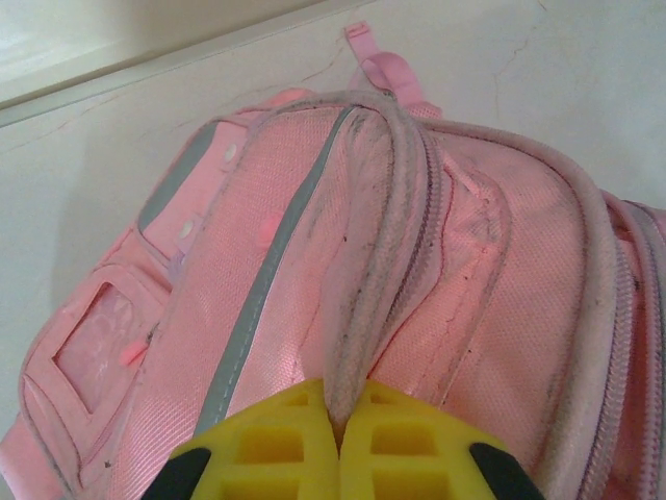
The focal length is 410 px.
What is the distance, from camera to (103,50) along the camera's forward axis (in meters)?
0.435

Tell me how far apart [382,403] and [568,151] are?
1.279ft

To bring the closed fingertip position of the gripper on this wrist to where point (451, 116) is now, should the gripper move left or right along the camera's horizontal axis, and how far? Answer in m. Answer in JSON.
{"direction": "right", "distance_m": 0.114}

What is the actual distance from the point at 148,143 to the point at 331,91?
7.70 inches

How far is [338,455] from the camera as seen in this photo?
2.44 inches

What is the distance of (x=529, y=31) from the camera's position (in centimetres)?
42.3

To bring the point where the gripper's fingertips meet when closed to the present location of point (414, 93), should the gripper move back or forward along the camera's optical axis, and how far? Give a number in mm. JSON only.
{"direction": "forward", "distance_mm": 313}

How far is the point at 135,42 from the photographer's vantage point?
43.9cm

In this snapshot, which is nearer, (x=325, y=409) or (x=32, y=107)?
(x=325, y=409)

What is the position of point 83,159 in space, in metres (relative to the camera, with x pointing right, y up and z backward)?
(-0.258, 0.090, -0.417)

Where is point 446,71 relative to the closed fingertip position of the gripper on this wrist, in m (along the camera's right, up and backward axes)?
(0.114, 0.215, -0.323)

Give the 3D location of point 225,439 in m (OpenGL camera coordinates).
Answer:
(-0.018, -0.031, -0.066)

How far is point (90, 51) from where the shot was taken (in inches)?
16.98

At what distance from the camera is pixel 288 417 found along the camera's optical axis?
7.3cm

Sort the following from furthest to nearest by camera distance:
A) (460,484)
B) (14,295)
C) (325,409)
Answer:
1. (14,295)
2. (325,409)
3. (460,484)

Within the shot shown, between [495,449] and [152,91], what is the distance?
0.476 metres

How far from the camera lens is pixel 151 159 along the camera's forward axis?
41.1 cm

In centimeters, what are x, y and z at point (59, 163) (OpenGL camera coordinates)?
(-28.3, 8.7, -41.8)

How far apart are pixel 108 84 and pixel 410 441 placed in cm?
50.0

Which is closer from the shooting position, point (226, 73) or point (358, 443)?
point (358, 443)

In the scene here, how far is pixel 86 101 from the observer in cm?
43.8

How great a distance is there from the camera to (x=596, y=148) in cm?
38.3

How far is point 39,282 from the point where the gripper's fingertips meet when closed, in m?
0.402

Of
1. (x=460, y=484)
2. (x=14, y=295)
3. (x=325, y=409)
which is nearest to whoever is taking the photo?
(x=460, y=484)

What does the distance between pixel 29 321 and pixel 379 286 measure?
1.352 ft

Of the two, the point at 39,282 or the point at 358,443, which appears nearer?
the point at 358,443

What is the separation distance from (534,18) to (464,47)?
8.3 centimetres
